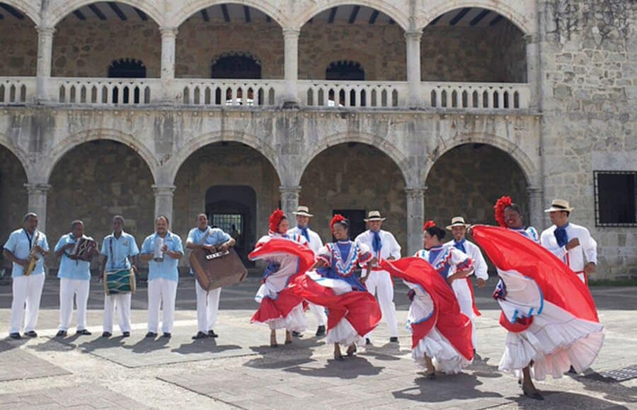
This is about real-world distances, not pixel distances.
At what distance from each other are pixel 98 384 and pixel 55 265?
15.4m

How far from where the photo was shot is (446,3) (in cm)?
1683

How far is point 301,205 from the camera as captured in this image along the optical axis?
64.9 feet

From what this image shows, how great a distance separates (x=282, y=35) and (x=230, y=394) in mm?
16344

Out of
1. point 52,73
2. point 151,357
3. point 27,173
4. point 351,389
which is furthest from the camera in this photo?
point 52,73

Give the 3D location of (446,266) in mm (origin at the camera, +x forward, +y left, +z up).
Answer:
(6000, -1279, -613)

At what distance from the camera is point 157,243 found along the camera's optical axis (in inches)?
313

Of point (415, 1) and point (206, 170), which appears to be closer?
point (415, 1)

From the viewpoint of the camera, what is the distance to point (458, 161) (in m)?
20.3

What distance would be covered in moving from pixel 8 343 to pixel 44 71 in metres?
10.7

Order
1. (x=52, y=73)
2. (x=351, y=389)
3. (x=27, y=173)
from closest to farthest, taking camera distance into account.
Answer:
(x=351, y=389)
(x=27, y=173)
(x=52, y=73)

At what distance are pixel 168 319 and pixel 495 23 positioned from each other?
16128mm

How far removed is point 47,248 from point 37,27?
1042 cm

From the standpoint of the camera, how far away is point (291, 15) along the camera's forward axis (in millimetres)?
16531

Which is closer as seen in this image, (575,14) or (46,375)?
(46,375)

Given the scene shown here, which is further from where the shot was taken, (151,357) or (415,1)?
(415,1)

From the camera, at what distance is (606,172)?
659 inches

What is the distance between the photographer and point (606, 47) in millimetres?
17062

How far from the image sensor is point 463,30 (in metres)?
20.2

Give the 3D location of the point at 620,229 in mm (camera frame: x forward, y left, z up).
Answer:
(16844, -8437, -692)

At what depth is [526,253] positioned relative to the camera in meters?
5.09

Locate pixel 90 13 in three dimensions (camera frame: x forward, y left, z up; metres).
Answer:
(19.00, 7.17, 6.05)

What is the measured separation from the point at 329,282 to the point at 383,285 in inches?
70.2
